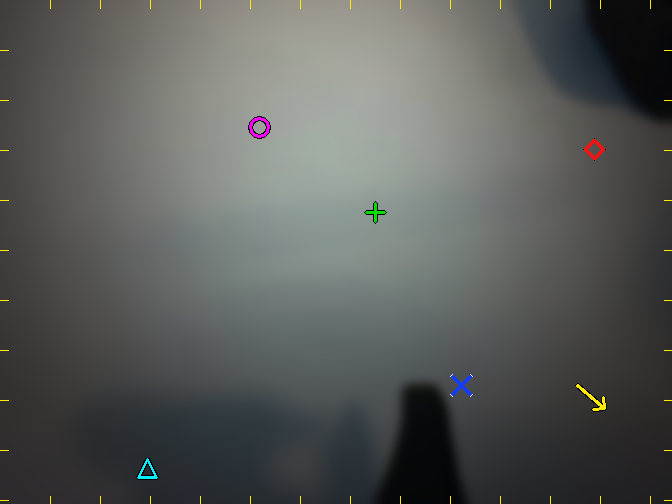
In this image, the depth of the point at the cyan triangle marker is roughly 28.8 centimetres.
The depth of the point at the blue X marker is 30.4 centimetres.
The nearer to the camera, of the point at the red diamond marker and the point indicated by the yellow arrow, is the point indicated by the yellow arrow.
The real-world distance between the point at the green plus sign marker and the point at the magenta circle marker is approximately 11.3 centimetres.
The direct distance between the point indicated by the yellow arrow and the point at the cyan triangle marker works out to 24.6 centimetres.
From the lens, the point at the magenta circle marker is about 40.3 centimetres away.
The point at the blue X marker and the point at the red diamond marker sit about 19.8 centimetres from each other.
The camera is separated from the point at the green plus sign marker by 36.3 centimetres.
